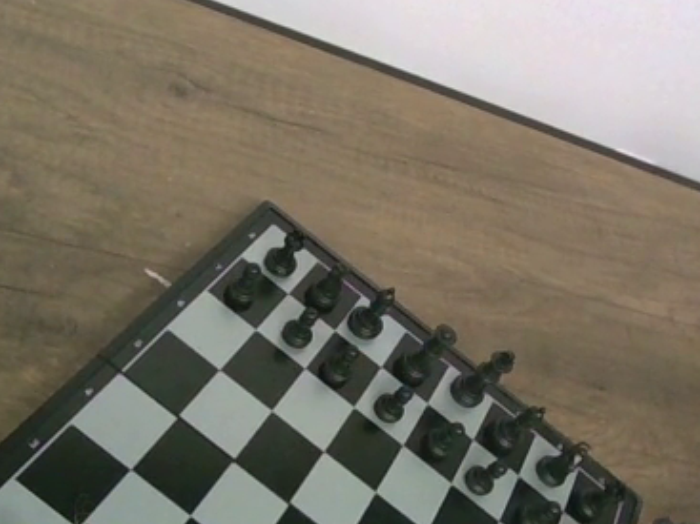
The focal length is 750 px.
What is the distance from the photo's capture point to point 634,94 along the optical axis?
65.9 cm

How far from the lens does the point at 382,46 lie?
61.2cm

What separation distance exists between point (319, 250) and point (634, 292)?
27.2cm

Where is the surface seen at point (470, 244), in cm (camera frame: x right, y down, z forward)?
(8.3, -1.1, 51.3)

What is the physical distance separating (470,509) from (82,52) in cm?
34.7

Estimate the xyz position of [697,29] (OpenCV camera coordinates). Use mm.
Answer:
(283, -189, 605)

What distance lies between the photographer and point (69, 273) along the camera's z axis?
0.371 metres

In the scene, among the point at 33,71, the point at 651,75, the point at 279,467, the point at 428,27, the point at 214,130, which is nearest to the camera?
the point at 279,467

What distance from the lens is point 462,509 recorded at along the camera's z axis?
36.8cm

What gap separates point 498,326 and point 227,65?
0.821 feet

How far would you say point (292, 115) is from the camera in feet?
1.673

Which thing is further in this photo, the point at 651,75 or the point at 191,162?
the point at 651,75

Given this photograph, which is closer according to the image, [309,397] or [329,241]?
[309,397]

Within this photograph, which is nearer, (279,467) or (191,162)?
(279,467)

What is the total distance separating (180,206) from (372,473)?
7.20 inches

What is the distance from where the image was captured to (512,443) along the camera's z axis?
400 mm

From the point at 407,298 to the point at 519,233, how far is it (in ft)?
0.426

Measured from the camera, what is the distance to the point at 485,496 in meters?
0.378

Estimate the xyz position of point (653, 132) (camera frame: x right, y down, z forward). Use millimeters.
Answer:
(285, -121, 696)

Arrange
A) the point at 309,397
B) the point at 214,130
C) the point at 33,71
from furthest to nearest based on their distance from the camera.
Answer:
the point at 214,130 > the point at 33,71 > the point at 309,397

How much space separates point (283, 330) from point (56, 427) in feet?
0.394

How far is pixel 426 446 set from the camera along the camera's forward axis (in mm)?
379

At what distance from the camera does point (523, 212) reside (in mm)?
561
